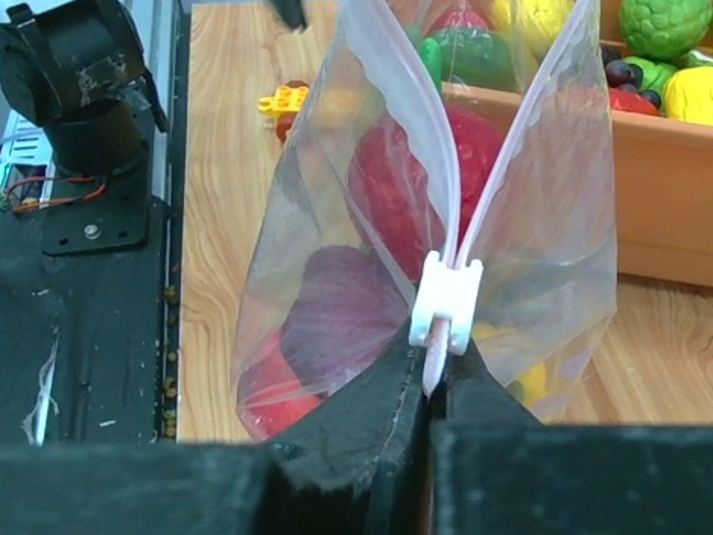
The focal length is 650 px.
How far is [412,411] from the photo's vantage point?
9.1cm

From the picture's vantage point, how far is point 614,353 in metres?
0.434

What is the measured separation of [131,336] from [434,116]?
374 millimetres

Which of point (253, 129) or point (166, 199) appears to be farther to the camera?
point (253, 129)

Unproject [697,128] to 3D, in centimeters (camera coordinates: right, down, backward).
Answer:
(18.4, -7.6, -32.7)

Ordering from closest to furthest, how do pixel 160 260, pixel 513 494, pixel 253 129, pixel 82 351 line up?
1. pixel 513 494
2. pixel 82 351
3. pixel 160 260
4. pixel 253 129

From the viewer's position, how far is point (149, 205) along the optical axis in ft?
1.764

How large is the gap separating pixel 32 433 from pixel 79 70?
0.233 meters

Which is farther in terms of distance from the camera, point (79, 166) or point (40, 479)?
point (79, 166)

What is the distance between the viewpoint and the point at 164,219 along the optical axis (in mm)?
536

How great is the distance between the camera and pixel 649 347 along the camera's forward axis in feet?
1.426

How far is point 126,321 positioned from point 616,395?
13.10 inches

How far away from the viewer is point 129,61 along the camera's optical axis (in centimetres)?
48.4

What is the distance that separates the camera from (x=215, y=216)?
532 mm

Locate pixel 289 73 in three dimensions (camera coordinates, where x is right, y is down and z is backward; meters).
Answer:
(-0.062, -0.189, -0.650)

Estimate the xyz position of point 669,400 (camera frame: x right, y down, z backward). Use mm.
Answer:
(209, 89, -409)

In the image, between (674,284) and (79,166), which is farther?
(79,166)

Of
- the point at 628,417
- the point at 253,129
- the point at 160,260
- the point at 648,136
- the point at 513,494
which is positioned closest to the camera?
the point at 513,494

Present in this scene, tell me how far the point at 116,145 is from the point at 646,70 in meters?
0.424

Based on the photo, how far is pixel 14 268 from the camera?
0.503 metres

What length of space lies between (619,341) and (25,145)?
1.659ft

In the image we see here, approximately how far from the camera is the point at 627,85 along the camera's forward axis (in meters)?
0.460

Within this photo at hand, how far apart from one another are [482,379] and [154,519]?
76mm
